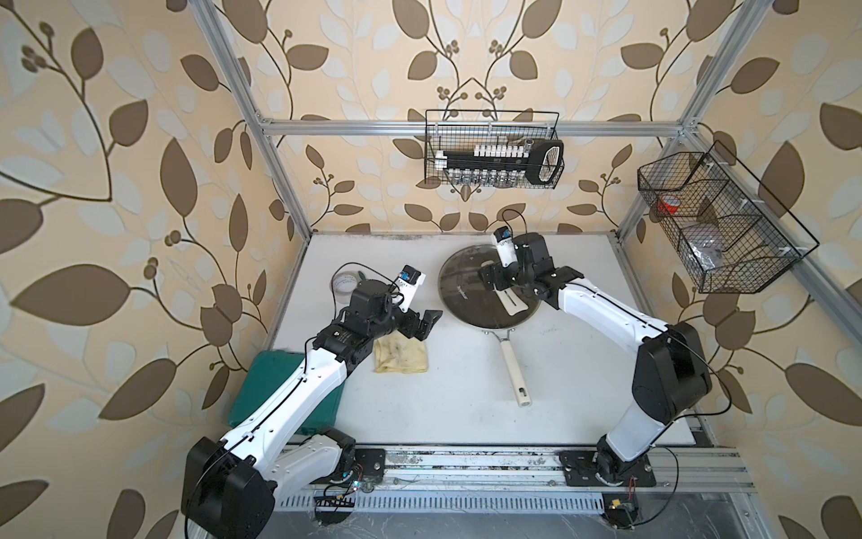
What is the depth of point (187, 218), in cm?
70.4
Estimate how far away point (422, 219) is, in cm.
122.0
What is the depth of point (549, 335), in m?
0.97
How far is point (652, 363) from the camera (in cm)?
45.6
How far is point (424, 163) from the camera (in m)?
0.83
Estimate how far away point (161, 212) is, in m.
0.64
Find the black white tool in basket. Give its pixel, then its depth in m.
(488, 163), 0.847 m
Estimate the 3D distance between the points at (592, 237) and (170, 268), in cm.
123.4
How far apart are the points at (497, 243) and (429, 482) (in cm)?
56.5
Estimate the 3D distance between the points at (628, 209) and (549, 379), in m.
0.69
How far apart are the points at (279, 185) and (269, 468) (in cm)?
88.8
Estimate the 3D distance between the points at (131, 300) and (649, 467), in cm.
109.7
